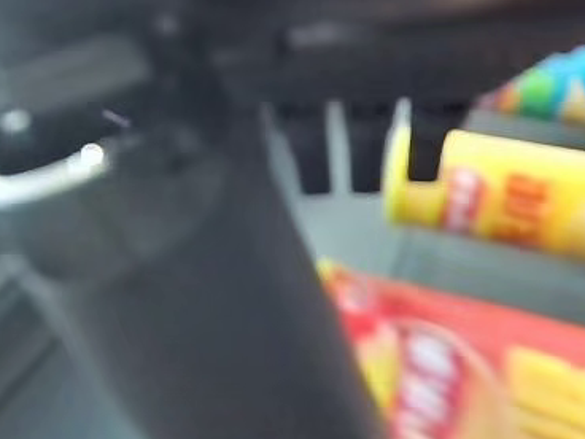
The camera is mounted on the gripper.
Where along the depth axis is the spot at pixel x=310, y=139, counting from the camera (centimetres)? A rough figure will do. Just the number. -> 12
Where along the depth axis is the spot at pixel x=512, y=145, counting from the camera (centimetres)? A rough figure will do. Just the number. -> 24
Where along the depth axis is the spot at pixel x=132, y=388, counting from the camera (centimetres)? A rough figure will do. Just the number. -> 7
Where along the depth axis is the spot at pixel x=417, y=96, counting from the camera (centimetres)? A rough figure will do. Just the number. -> 6
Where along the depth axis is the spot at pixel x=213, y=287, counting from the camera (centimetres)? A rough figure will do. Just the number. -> 6
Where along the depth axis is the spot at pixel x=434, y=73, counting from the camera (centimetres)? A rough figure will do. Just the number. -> 6
